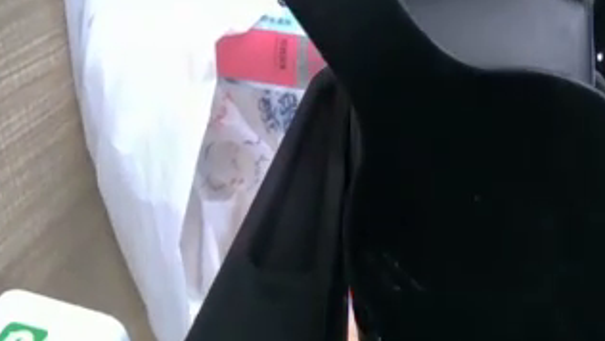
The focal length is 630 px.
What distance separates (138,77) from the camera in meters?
0.281

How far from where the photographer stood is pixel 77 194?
0.334 meters

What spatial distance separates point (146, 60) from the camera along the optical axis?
11.10 inches

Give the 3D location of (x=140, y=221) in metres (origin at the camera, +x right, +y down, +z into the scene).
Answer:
(-0.067, 0.021, 0.285)

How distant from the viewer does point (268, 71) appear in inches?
12.12

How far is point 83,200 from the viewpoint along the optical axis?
1.110 ft

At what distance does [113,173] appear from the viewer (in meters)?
0.288

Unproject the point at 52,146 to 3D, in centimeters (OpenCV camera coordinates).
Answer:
(-11.2, -1.2, 30.8)

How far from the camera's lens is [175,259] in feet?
0.942

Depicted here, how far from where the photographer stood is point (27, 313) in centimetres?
28.1

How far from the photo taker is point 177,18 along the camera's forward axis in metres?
0.285

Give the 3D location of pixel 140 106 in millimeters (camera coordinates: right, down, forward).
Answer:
(-67, -28, 280)

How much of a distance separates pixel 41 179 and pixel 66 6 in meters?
0.078
